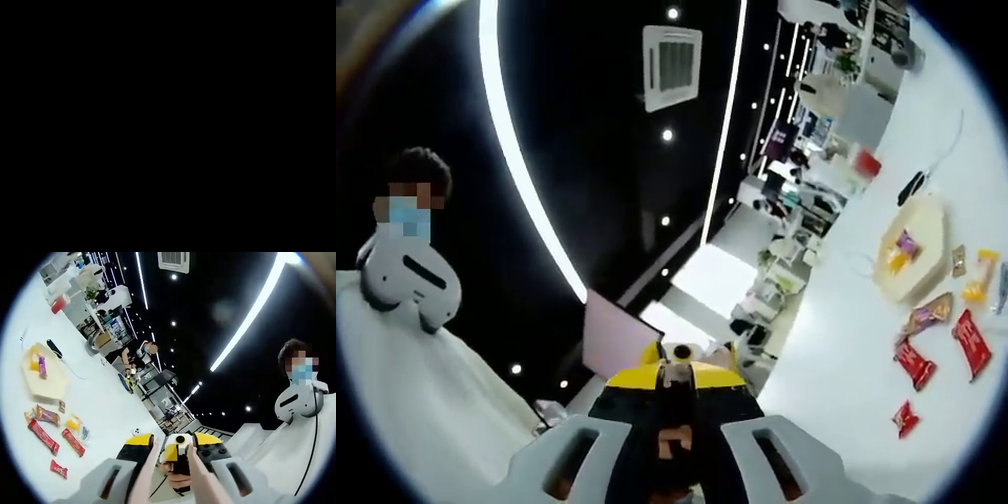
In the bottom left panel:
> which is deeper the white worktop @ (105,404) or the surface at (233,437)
the surface at (233,437)
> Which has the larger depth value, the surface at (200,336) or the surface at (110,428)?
the surface at (200,336)
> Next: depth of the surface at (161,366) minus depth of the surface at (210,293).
4.55 meters
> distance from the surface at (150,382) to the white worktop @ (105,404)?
5.57 meters
